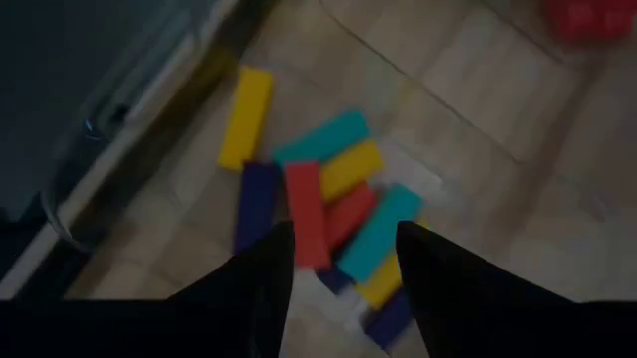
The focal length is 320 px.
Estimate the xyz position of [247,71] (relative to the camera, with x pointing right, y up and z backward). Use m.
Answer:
(-0.053, 0.080, -0.233)

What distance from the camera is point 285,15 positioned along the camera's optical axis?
0.255 m

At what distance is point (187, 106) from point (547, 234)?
311 millimetres

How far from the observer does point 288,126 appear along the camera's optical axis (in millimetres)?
254

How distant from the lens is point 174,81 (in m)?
0.230

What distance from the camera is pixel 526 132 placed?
0.271m

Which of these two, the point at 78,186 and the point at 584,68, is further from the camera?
the point at 584,68

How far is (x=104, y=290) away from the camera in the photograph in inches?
9.50

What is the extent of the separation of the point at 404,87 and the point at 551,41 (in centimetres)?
13.8

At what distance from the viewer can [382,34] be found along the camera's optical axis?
0.262 m

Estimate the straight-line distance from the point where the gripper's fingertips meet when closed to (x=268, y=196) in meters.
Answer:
0.123

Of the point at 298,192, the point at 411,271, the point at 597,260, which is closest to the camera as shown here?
the point at 411,271

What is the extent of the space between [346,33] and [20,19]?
0.808 feet

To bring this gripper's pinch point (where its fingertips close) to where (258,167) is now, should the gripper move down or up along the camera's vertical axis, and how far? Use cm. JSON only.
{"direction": "up", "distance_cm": 2.9}

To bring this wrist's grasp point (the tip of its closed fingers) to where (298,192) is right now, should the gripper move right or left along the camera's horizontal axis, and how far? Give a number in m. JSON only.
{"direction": "left", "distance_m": 0.026}

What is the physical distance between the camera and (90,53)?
0.243m

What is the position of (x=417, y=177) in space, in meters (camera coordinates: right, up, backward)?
(0.079, 0.004, -0.263)

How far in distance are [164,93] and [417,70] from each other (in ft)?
0.645

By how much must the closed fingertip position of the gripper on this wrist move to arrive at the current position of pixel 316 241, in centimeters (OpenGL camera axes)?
(-1.3, -2.2, -11.3)

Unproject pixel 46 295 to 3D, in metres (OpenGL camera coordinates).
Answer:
(-0.197, -0.082, -0.229)

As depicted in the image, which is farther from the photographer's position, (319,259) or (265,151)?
(265,151)

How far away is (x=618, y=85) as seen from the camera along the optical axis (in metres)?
0.279

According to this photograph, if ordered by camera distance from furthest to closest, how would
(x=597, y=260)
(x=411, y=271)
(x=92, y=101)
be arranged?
(x=597, y=260) → (x=92, y=101) → (x=411, y=271)

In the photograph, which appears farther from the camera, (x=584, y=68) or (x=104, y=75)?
(x=584, y=68)

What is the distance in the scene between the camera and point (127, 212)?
0.799ft

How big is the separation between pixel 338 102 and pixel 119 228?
0.194 metres

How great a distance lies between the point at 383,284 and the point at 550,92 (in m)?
0.217
